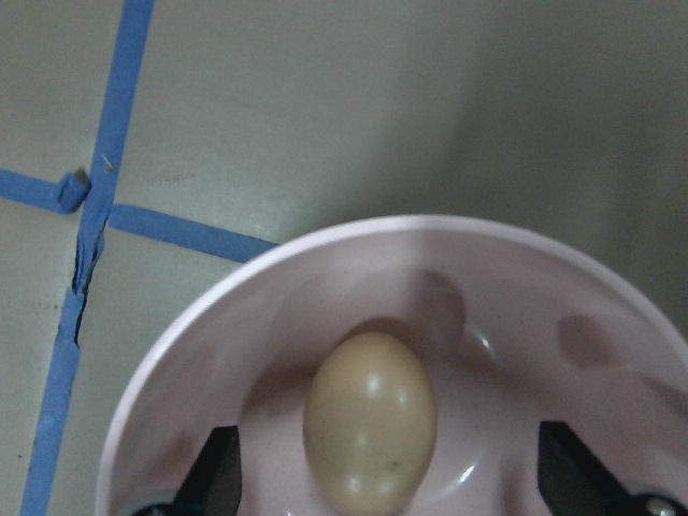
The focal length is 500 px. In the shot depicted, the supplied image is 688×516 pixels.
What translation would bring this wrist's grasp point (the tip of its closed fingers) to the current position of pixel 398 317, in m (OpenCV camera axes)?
(0.005, -0.038, 0.012)

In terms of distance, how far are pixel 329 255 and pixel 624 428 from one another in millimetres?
98

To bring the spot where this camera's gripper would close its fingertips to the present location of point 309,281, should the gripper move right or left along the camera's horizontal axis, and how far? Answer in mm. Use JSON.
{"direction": "left", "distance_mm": 24}

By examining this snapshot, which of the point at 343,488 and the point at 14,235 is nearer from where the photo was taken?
the point at 343,488

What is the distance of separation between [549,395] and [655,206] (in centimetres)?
7.8

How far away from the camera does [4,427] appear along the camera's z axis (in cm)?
18.6

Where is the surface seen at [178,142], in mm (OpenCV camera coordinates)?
(-59, -40, 173)

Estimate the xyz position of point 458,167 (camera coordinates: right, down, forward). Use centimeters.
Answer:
(3.9, -3.2, 17.5)

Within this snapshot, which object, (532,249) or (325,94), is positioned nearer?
(532,249)

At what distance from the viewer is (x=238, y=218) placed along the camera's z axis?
177 millimetres

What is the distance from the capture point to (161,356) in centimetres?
12.0

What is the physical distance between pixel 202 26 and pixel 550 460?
0.17 meters

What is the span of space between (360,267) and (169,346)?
6.0 cm

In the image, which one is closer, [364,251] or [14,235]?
[364,251]

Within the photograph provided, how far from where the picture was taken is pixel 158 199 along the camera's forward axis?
0.577ft

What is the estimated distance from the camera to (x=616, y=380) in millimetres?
142

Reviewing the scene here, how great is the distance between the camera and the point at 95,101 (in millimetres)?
172

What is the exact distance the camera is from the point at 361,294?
0.16 m

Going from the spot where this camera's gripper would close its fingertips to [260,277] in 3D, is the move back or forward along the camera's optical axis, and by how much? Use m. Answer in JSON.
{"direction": "back", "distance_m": 0.035}

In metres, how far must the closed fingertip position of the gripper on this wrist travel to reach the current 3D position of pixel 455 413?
0.03

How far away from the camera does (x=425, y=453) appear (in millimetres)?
155

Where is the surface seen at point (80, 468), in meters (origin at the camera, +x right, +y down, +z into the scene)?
(-0.102, 0.080, 0.189)

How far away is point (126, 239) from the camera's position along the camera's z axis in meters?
0.18

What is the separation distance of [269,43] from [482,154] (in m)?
0.08
